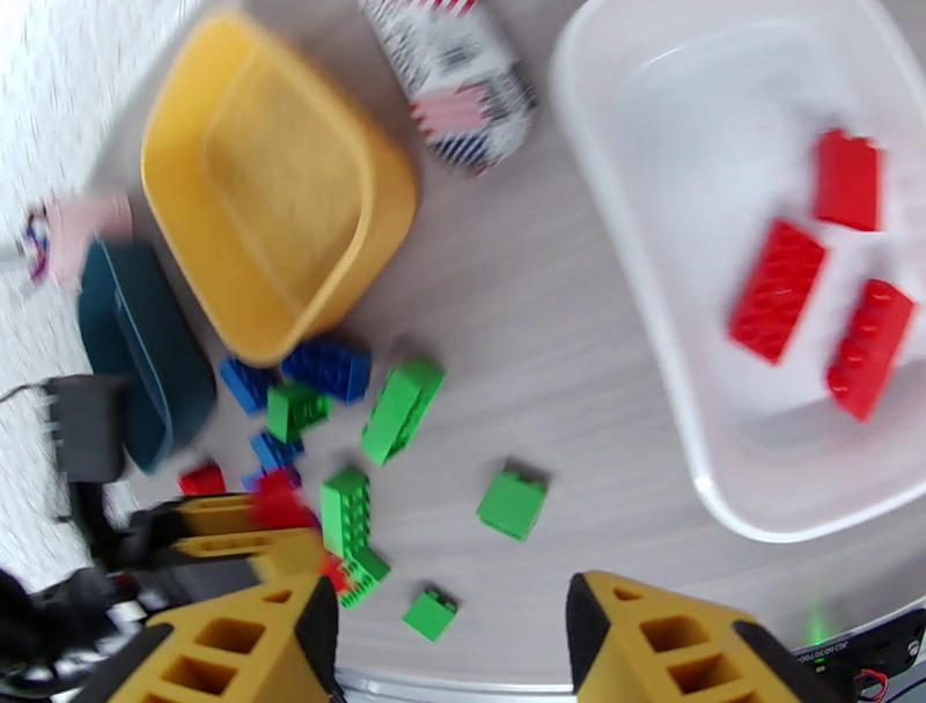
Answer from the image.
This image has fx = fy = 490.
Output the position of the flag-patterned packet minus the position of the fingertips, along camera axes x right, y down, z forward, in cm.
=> (-0.4, -19.7, 12.5)
